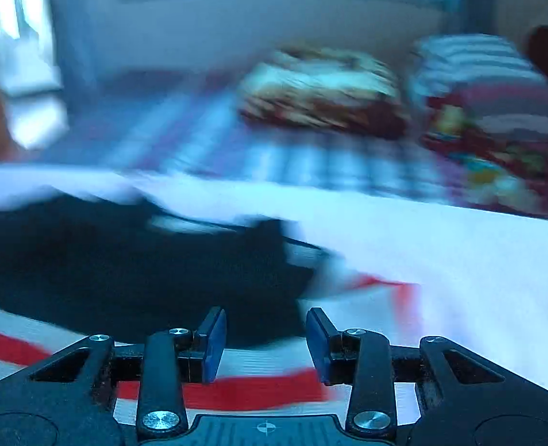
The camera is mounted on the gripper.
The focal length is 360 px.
The distance between the lens and the striped bed at (267,156) is 882 mm.
The distance between the lens and the surface at (138,6) is 1393 mm.
The distance between the lens and the pale sheet at (508,282) is 213 mm.
